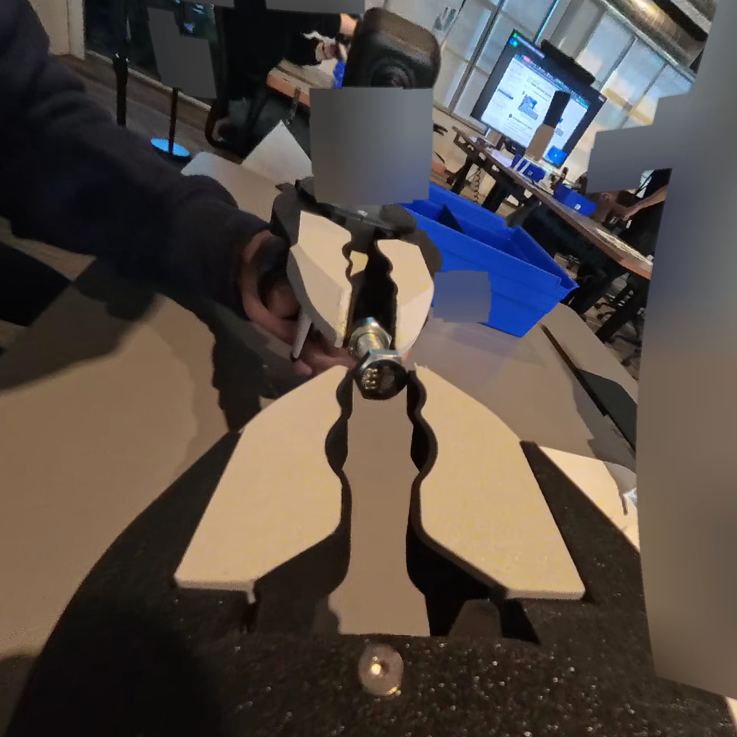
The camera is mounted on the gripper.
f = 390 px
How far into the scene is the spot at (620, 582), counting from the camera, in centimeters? 6.2
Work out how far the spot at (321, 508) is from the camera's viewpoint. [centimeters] 7.4
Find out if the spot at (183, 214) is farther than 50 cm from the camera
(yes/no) no
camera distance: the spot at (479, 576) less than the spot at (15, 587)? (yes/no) yes
